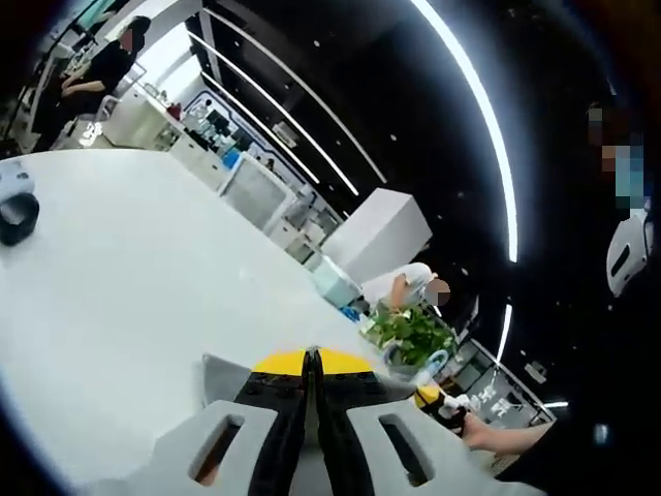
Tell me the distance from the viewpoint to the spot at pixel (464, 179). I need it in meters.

2.260 meters

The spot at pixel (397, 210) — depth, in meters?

3.509 meters

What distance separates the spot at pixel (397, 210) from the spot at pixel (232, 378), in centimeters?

369.2 centimeters

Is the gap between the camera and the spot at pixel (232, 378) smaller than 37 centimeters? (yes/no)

yes

